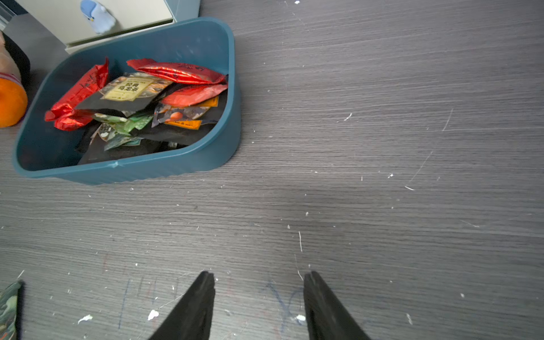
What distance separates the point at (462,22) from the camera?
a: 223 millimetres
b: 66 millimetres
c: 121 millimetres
a
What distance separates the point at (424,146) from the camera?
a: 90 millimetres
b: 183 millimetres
b
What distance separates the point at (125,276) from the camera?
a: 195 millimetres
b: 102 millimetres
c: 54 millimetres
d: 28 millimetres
a
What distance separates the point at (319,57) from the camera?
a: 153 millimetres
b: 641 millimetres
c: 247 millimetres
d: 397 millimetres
c
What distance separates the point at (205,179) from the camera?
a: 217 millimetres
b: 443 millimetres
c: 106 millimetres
a
